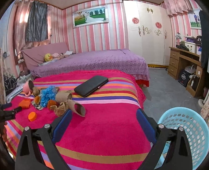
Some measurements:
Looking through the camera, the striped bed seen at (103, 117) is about 21.0 cm away.
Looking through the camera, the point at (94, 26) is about 236.9 cm away.
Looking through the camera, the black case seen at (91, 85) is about 34.6 cm away.
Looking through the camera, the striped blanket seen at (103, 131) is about 17.3 cm away.
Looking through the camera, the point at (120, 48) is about 268.9 cm away.
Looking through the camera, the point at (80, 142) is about 14.6 cm away.
